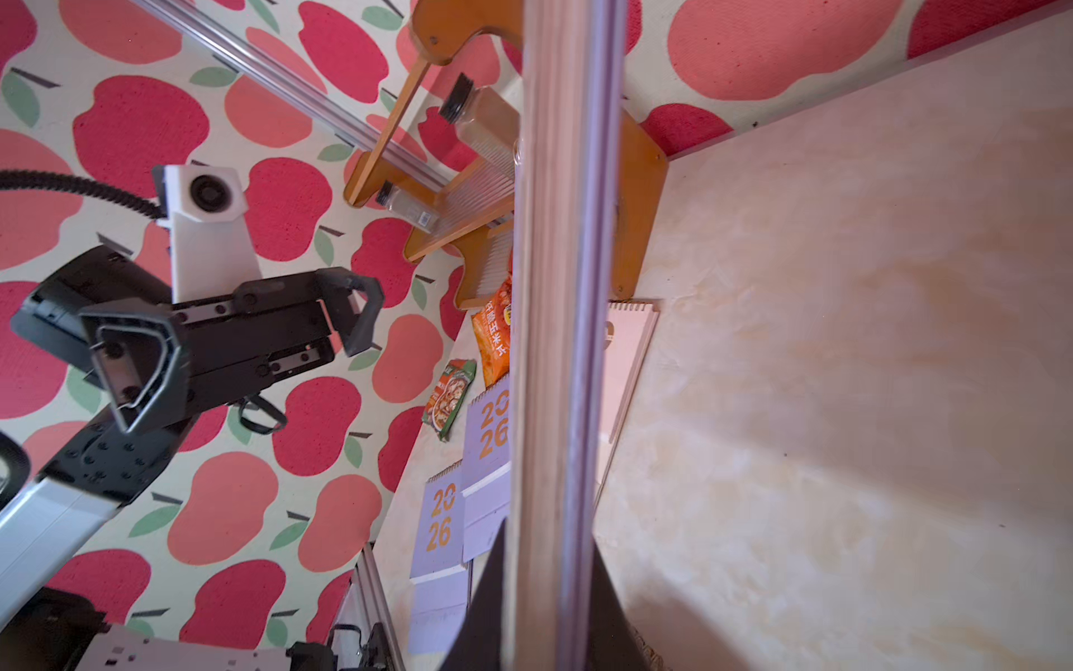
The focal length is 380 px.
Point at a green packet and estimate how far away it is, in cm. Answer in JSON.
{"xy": [441, 409], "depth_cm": 71.0}
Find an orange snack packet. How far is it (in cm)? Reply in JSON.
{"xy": [493, 317], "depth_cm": 58.6}
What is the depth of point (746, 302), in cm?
32.5
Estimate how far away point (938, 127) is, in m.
0.261
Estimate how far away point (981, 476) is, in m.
0.189
